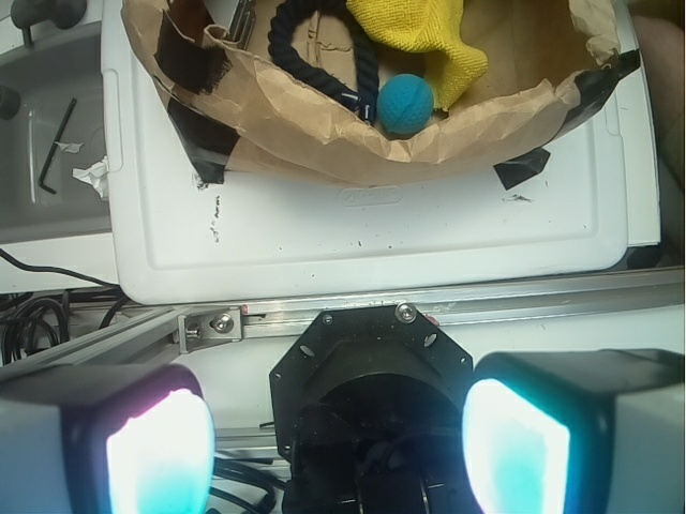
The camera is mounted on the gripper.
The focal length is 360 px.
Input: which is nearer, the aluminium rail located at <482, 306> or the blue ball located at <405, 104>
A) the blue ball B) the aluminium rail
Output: A
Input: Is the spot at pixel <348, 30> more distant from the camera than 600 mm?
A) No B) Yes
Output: A
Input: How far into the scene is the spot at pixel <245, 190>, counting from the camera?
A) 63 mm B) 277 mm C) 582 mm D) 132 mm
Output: B
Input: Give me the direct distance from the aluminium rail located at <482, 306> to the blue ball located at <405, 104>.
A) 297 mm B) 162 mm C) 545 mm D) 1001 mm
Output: B
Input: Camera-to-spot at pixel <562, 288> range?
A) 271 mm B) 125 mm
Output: A
